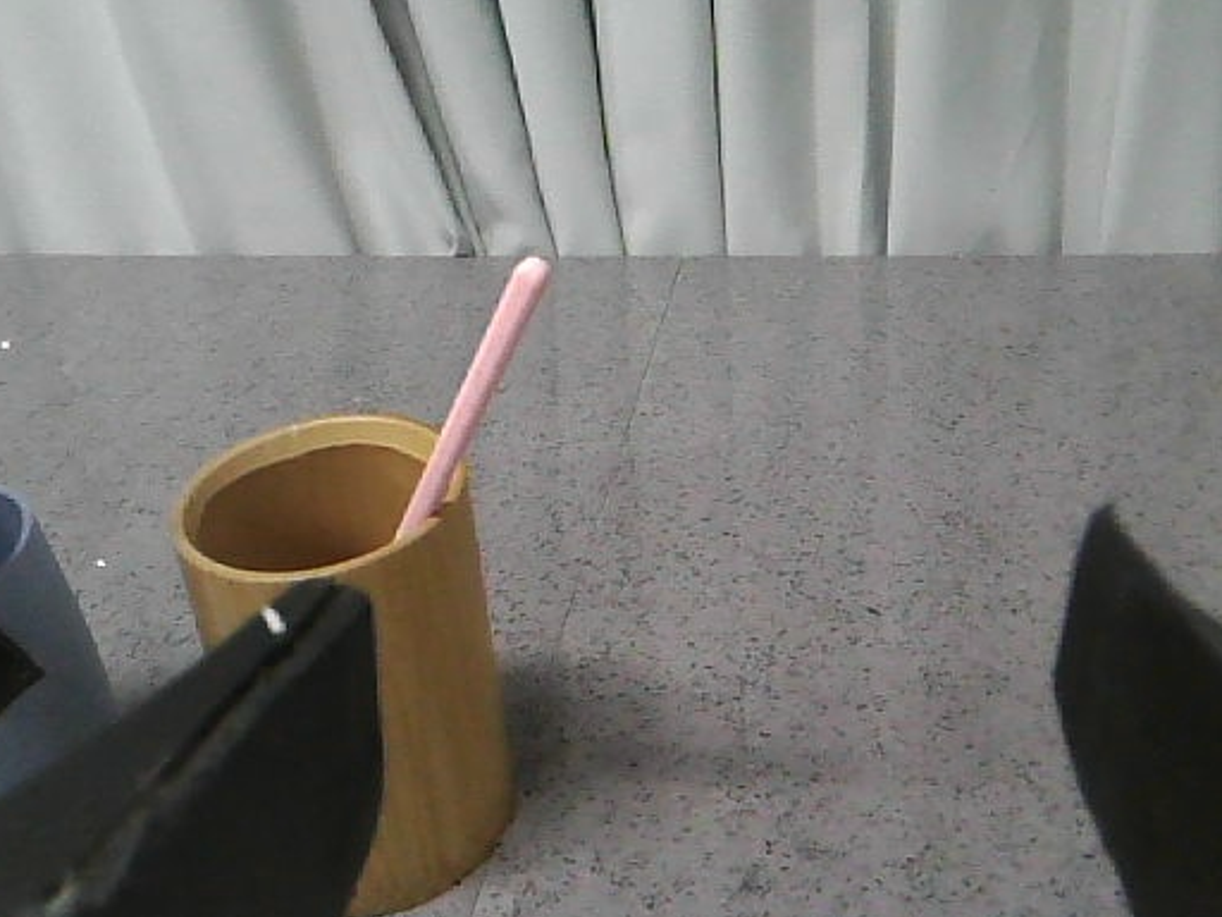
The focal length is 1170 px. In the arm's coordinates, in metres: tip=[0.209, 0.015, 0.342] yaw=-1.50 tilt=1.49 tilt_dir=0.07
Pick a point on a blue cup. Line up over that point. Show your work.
Blue cup: at (44, 629)
Spot straight below the gripper: below the image
Error right in the image ≈ -0.209 m
Error up in the image ≈ 0.193 m
Image right, in the arm's axes = (cos(yaw), sin(yaw)) = (cos(-1.50), sin(-1.50)) = (0.071, -0.997)
Image up, in the arm's axes = (-sin(yaw), cos(yaw)) = (0.997, 0.071)
Move = error right × image right + error up × image up = -0.209 × (0.071, -0.997) + 0.193 × (0.997, 0.071) = (0.178, 0.222) m
Goal = tip + move = (0.209, 0.015) + (0.178, 0.222) = (0.387, 0.237) m
Length of the move = √(0.178² + 0.222²) = 0.285 m
Lined up before the move (within 0.02 m)? 0.285 ≥ 0.02, so no
